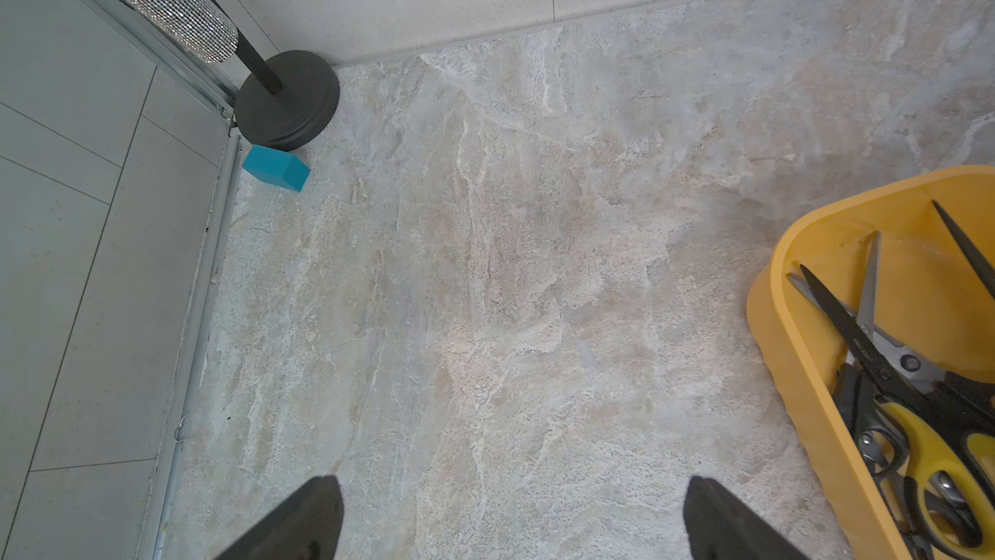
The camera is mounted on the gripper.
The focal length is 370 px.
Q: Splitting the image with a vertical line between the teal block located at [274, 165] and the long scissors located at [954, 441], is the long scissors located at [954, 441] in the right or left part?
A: right
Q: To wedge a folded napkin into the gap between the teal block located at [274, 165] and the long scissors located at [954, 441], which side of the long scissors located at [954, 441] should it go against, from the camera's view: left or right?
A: left
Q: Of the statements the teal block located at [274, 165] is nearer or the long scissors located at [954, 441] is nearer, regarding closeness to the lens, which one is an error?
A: the teal block is nearer
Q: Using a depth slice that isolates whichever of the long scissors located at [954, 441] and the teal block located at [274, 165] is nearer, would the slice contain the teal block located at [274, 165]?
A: no
